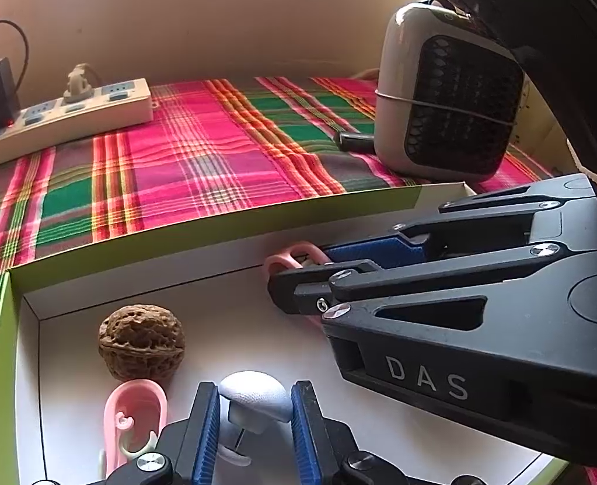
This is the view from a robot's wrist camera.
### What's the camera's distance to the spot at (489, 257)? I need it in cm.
Approximately 8.1 cm.

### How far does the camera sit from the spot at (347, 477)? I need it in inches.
The camera is 2.6 in from the spot at (347, 477).

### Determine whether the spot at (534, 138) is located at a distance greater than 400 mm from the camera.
Yes.

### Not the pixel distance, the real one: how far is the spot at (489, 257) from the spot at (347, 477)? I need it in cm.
My estimate is 6.2 cm.

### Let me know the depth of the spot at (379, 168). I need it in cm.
26.7 cm, roughly.

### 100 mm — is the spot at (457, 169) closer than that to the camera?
No.

